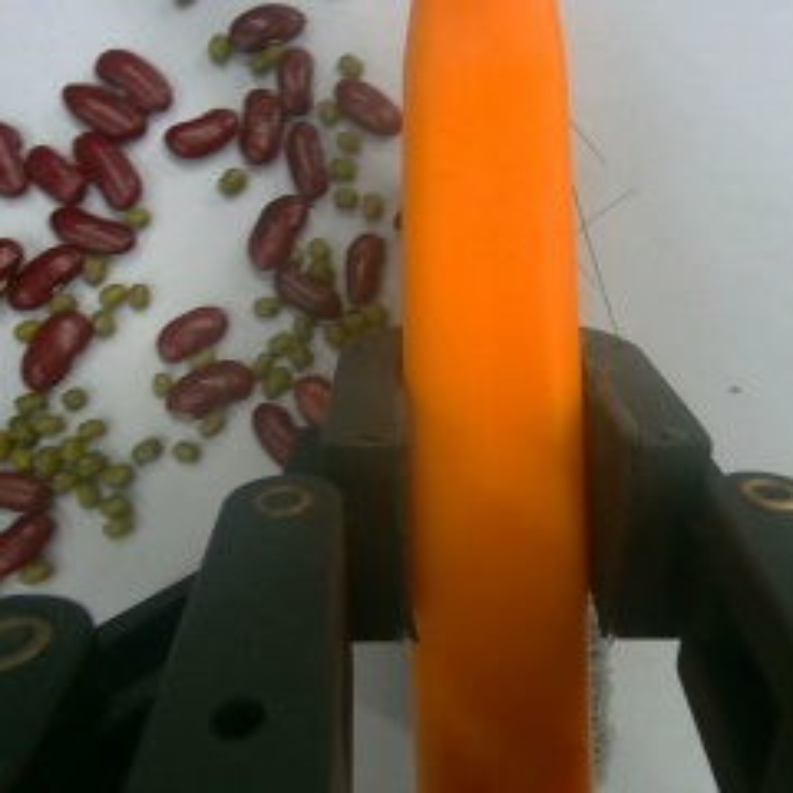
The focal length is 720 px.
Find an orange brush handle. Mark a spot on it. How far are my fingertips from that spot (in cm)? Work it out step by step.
Where the fingertips would meet: at (487, 451), depth ≈ 11.2 cm
Orange brush handle: at (487, 199), depth ≈ 7.6 cm
Forward = object depth - fingertip depth = 7.6 - 11.2 = -3.6 cm
Right of the fingertips ≈ -0.3 cm
Down from the fingertips ≈ -2.9 cm
Distance = √(forward² + right² + down²) = √((-3.6)² + (-0.3)² + (-2.9)²) = 4.6 cm
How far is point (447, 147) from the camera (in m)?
0.077
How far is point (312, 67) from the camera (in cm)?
15.1
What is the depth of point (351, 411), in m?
0.078
